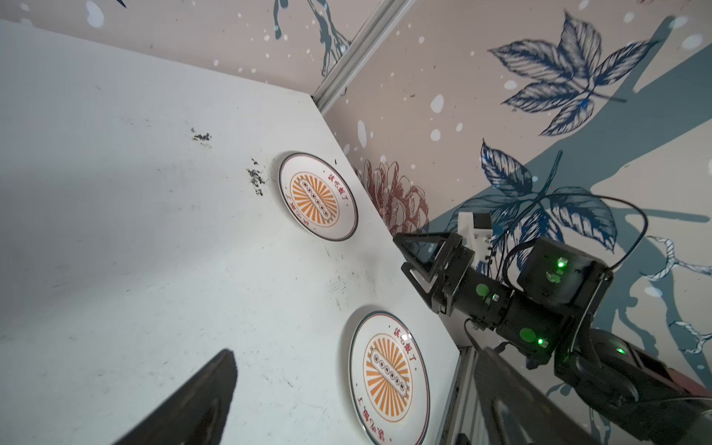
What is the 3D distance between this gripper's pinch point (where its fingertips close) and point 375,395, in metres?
0.326

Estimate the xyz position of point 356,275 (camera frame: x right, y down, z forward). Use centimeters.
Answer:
(0.3, 10.0, 45.6)

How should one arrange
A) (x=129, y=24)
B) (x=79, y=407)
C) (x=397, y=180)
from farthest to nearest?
(x=397, y=180) > (x=129, y=24) > (x=79, y=407)

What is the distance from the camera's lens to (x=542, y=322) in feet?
0.917

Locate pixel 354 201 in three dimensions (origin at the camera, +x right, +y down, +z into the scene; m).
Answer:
(-0.001, -0.031, 0.535)

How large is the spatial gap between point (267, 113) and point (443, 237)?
0.403 metres

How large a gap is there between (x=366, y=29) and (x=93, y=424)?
715 millimetres

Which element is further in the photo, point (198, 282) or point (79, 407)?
point (198, 282)

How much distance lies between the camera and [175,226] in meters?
0.287

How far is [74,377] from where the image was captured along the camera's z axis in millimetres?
189

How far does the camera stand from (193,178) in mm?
328

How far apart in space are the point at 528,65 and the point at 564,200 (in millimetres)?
237

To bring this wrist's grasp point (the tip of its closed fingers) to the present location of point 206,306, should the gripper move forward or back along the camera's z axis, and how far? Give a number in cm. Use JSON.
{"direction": "forward", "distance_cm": 17.6}

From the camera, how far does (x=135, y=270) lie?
0.243 meters

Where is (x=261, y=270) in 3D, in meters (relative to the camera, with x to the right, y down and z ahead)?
(-0.124, 0.067, 0.333)

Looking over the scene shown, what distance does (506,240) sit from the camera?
528mm

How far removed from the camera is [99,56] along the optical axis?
1.044 feet

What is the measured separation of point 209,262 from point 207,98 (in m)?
0.268

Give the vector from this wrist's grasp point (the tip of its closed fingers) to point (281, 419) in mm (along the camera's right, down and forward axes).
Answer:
(-78, 154, 175)

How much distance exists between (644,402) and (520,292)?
118 mm

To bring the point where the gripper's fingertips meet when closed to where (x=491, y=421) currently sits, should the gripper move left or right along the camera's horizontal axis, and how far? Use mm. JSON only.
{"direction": "right", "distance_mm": 47}

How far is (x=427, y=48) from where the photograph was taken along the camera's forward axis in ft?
1.767

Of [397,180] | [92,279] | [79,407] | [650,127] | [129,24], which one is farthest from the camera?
[397,180]

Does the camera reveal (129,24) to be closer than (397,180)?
Yes

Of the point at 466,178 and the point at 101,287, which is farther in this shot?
the point at 466,178

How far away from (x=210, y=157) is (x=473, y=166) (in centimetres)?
49.3

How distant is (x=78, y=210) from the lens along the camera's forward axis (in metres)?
0.235
